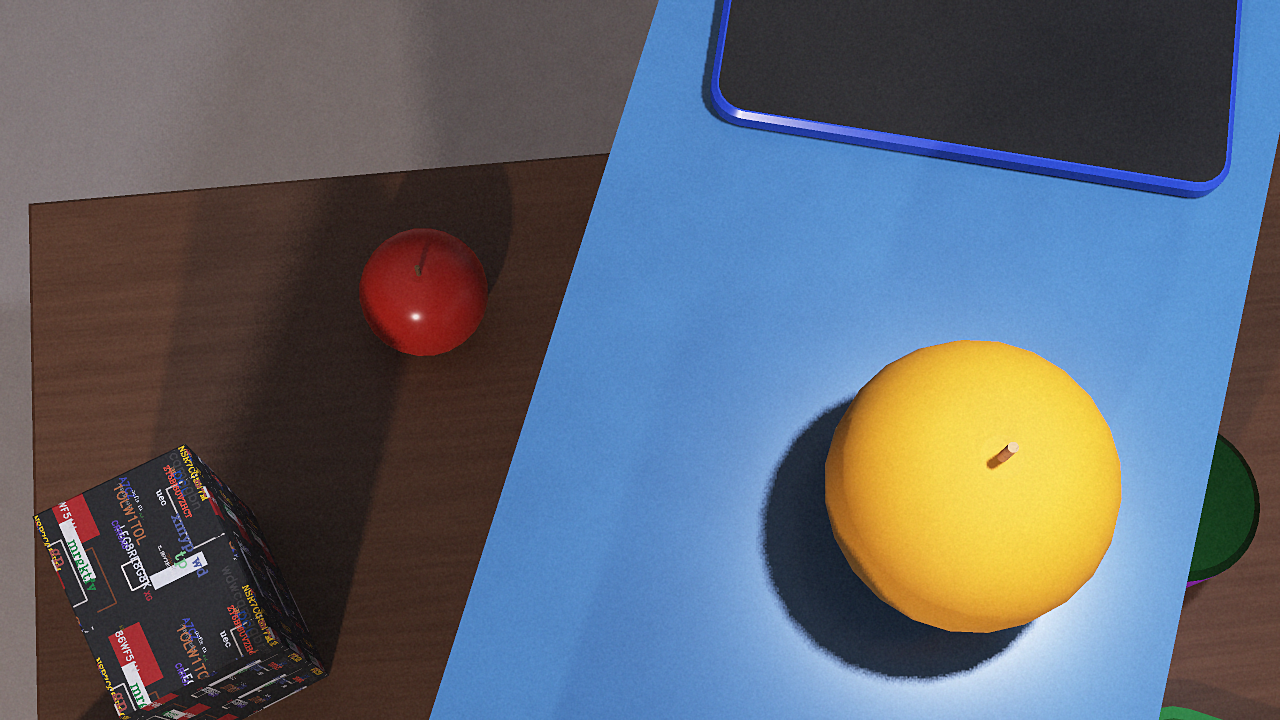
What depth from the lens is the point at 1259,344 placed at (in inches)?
35.81

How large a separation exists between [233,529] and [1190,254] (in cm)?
42.6

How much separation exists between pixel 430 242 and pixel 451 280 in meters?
0.023

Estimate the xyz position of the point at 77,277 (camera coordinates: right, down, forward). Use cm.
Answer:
(-29.0, -4.3, 89.7)

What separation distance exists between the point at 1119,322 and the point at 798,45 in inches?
4.61

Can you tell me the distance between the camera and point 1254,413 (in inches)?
35.42

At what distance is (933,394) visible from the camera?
0.406 meters

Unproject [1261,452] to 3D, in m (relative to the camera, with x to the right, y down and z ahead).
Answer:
(0.320, 0.048, 0.894)

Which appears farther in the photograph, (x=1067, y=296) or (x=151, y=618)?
(x=151, y=618)

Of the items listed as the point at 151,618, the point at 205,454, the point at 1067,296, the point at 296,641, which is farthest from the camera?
the point at 205,454

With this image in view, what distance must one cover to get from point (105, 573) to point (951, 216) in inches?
15.44

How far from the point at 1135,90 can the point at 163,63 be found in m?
1.570

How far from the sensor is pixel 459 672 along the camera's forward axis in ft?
1.461

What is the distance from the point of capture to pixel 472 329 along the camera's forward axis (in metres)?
0.864

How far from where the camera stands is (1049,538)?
398mm

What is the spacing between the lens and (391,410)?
34.80 inches

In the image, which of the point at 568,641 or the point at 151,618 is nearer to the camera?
the point at 568,641

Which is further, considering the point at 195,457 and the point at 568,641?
the point at 195,457

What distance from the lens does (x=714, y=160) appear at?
0.485 meters

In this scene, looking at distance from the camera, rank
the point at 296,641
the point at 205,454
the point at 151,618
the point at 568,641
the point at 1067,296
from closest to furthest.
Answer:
the point at 568,641
the point at 1067,296
the point at 151,618
the point at 296,641
the point at 205,454

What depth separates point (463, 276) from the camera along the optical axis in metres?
0.849

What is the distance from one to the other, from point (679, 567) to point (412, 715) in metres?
0.424

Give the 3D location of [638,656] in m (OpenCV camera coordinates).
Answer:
(0.000, 0.076, 0.448)
